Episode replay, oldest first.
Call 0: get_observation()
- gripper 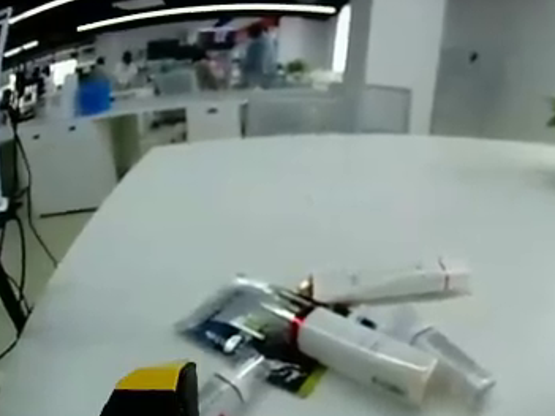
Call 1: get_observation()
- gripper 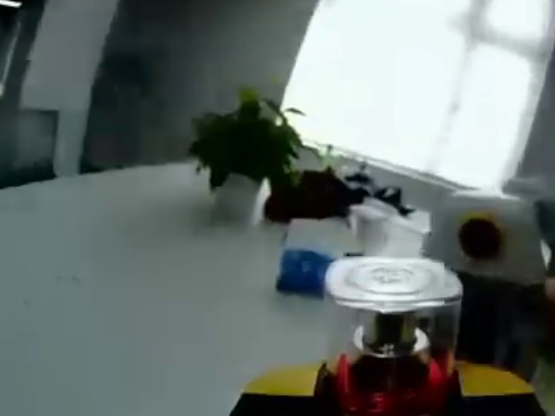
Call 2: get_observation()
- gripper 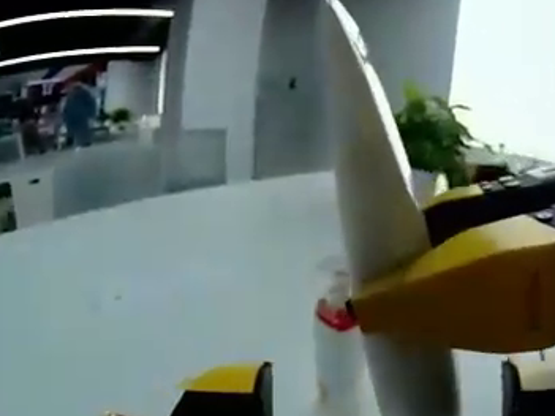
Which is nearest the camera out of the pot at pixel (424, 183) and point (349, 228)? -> point (349, 228)
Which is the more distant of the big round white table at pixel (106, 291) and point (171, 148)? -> point (171, 148)
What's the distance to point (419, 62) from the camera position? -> 2180 millimetres
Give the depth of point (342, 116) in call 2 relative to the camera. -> 77 millimetres
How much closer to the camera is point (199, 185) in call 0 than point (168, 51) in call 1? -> 1892 millimetres
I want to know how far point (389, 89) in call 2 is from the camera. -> 2418 millimetres
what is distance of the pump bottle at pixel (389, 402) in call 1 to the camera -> 80 millimetres
